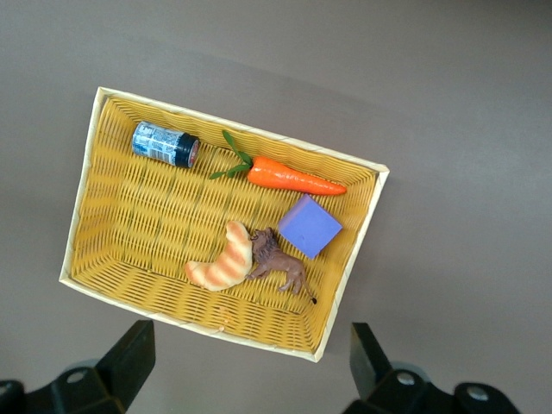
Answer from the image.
What's the length of the vector from the spot at pixel (272, 181) to the spot at pixel (465, 165) (metres)? Use a full sentence.
Measured point to point, the spot at pixel (272, 181) and the spot at pixel (465, 165) are 0.291 m apart.
Based on this photo, what's the distance between the spot at pixel (415, 257) and the spot at pixel (18, 33) (metres)? Use a full sentence.
The Euclidean distance from the spot at pixel (415, 257) to the spot at pixel (18, 33) measures 0.676 m.
How far is the spot at pixel (465, 165) from me, looking through this camera (metres)? Use a full sentence.
The distance from the camera to the spot at pixel (465, 165) is 0.496 m.
How far is the spot at pixel (291, 270) located from the spot at pixel (264, 347) (metres)? Use a full sentence.
In the real scene, the spot at pixel (291, 270) and the spot at pixel (264, 347) are separated by 0.114 m, point to point.
Work out how far the spot at pixel (415, 257) is from the camera's viewpoint. (Unit: metres) Use a full sentence.
The spot at pixel (415, 257) lies at roughly 0.517 m from the camera.
Estimate how far from the lens the spot at pixel (18, 33) is. (Unit: metres) Use a full sentence.
The spot at pixel (18, 33) has a depth from the camera of 0.480 m.
